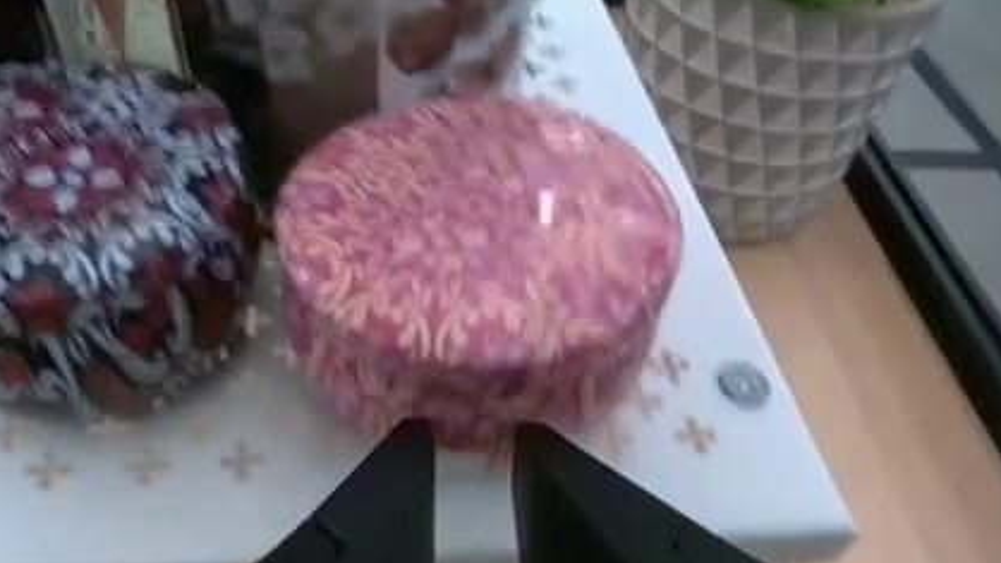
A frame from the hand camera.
**Would a 15 centimetres slot accommodate the pink patterned holder @ (477,224) widthwise?**
yep

**ok so the pink patterned holder @ (477,224) and the white patterned pot @ (772,73), which one is further away from the camera in this shot**
the white patterned pot

**What's the distance between the white patterned pot @ (772,73) and the pink patterned holder @ (477,224) in centimetres?**
27 centimetres

